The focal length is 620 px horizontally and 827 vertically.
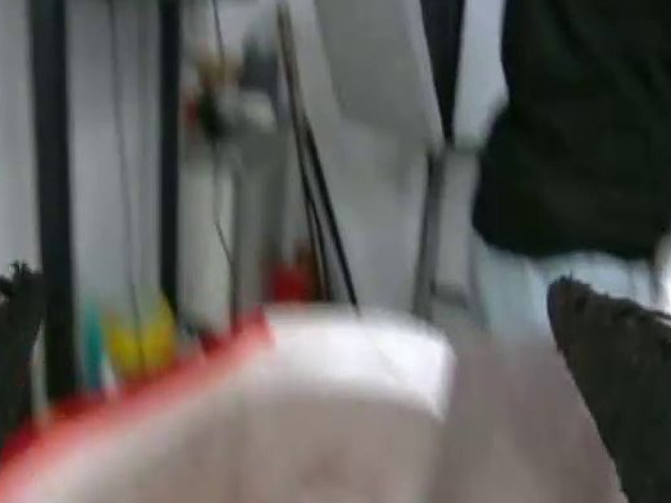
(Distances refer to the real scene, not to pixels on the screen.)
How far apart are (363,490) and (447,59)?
4.931ft

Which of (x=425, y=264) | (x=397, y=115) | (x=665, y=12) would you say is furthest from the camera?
(x=425, y=264)

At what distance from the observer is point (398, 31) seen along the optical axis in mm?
1608

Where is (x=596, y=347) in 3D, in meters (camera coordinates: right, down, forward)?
(0.047, 0.013, 0.120)

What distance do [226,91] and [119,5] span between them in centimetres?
112.1

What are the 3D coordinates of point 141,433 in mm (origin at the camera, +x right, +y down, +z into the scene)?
(-82, 58, 251)

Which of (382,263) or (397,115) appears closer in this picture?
(397,115)

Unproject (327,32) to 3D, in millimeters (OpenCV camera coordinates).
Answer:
(-34, -484, 1880)

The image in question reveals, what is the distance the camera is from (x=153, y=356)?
1.003 m

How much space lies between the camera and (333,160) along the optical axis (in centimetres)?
294.2

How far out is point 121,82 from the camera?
3.726ft

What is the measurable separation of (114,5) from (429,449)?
954 mm

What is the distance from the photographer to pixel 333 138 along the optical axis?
9.583 feet

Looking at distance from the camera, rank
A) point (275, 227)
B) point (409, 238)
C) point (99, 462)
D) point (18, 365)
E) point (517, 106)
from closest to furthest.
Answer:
point (18, 365)
point (99, 462)
point (517, 106)
point (275, 227)
point (409, 238)

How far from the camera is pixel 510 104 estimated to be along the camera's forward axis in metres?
1.068

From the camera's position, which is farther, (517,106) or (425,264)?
(425,264)

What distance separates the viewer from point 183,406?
10.50 inches

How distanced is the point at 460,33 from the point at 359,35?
27.4 centimetres

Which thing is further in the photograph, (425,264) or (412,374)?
(425,264)

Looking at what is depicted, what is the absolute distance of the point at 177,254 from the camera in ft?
4.721

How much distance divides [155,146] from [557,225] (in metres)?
0.817

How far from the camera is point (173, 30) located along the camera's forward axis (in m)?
1.304

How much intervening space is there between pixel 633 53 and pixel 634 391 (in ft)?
3.111
